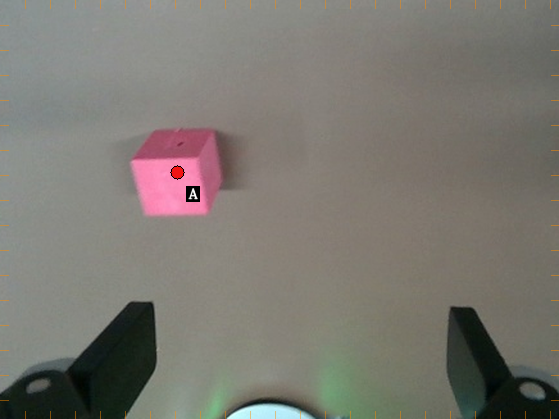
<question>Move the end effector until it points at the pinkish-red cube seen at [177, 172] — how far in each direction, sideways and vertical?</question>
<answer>Correction is 128 mm left and 15 mm up.</answer>
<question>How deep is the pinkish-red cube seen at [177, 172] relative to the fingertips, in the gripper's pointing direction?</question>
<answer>Around 276 mm forward.</answer>
